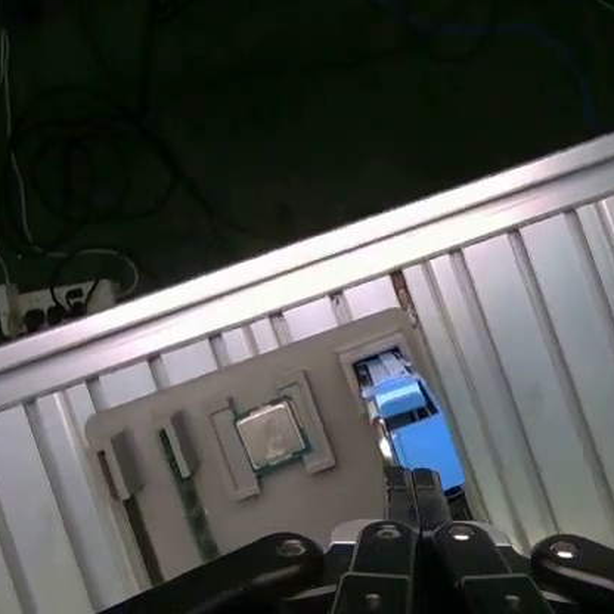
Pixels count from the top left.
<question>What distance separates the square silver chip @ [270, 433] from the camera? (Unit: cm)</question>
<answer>Estimated at 34.3 cm.</answer>
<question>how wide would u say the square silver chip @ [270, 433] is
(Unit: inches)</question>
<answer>Around 1.4 in across.</answer>
